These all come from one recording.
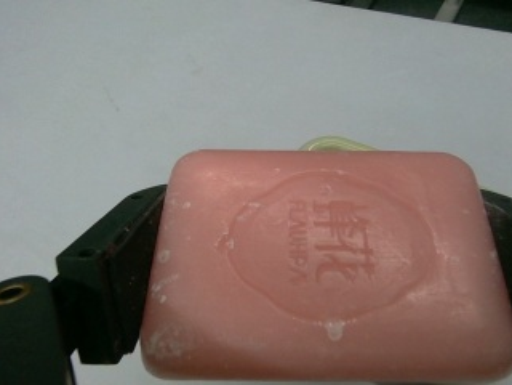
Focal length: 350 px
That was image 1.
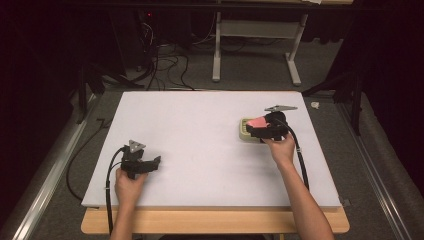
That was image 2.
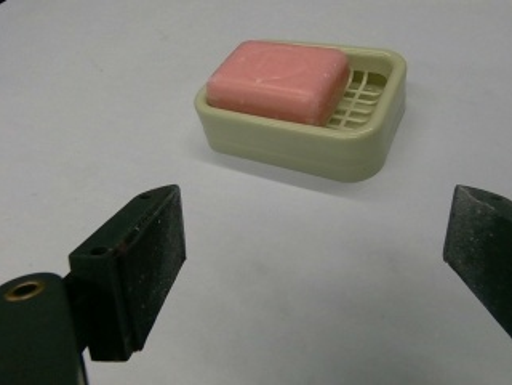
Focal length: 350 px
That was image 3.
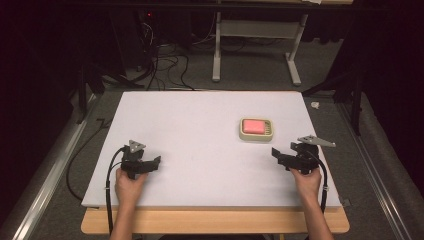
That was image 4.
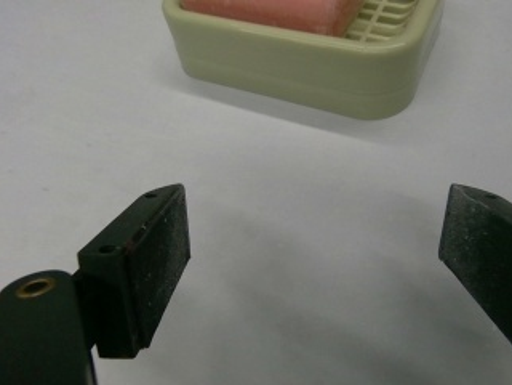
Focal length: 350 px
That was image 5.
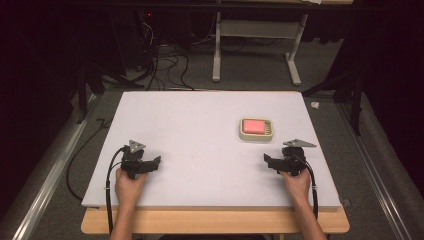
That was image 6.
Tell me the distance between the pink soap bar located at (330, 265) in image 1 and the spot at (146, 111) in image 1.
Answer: It's about 24.7 cm.
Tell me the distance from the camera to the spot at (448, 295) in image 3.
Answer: The camera is 14.7 cm from the spot at (448, 295) in image 3.
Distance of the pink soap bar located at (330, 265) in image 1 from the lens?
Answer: It's 6.8 cm away.
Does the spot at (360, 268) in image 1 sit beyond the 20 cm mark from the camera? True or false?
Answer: False.
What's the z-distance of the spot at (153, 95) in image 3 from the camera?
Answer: The spot at (153, 95) in image 3 sits about 30.4 cm away.
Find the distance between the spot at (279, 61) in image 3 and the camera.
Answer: 20.9 cm or so.
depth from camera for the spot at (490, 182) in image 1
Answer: Roughly 19.3 cm from the viewpoint.
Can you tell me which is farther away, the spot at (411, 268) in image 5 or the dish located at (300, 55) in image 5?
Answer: The dish located at (300, 55) in image 5 is the farther one.
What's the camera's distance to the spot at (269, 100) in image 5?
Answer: Somewhere near 16.6 cm.
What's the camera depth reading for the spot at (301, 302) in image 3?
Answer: That's 16.3 cm.
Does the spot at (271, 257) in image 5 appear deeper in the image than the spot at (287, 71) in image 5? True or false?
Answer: False.
